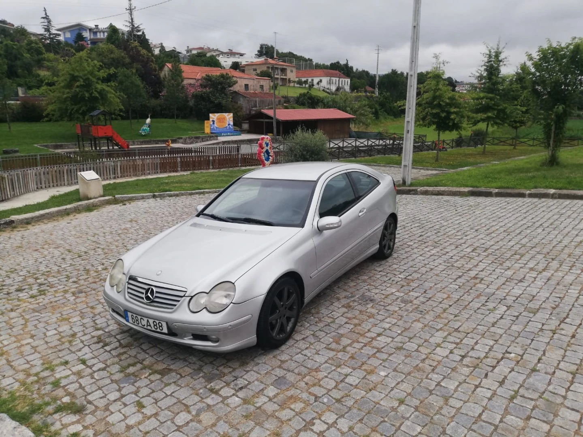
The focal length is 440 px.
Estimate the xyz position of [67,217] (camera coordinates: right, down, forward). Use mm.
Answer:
(-5485, -35, 10703)

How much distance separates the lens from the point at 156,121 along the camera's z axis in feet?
186

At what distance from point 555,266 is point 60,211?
10.7 metres

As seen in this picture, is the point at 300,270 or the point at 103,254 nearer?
the point at 300,270

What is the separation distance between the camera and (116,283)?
4.39m

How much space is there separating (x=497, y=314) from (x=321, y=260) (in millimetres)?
2004

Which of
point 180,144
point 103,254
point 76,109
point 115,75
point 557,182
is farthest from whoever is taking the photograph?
point 115,75

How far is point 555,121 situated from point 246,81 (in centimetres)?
6749

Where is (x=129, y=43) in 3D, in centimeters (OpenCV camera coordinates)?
(-2366, -2551, 6366)

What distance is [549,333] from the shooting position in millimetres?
4328

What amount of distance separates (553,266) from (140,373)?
551cm

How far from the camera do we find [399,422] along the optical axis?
10.4 ft

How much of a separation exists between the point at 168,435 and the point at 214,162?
23175mm

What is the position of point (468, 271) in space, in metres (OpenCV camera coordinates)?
(2.46, 0.74, 6.09)

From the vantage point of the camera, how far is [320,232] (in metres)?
4.85

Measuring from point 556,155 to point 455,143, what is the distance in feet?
77.3

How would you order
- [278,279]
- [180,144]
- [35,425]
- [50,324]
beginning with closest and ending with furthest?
[35,425]
[278,279]
[50,324]
[180,144]

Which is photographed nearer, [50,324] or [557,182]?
[50,324]

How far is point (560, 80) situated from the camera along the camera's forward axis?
547 inches

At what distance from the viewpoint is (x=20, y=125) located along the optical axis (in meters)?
45.8

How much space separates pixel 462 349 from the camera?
13.4 ft

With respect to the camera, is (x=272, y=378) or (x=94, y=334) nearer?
(x=272, y=378)

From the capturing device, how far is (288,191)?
5340 millimetres
